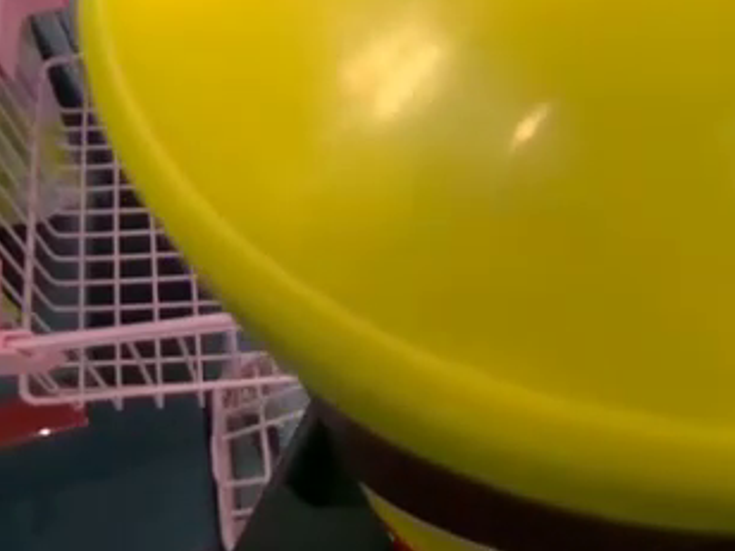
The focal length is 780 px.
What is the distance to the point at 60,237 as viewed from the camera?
0.591 metres

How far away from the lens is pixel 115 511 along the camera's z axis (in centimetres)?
101.4

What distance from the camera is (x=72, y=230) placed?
608 mm

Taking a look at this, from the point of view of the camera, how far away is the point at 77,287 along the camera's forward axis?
583 millimetres

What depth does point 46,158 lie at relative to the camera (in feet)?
1.996

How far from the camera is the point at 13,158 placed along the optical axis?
1.830ft

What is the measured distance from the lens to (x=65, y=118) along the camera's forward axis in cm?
65.3

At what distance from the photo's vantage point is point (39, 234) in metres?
0.565

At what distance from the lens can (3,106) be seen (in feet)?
1.843
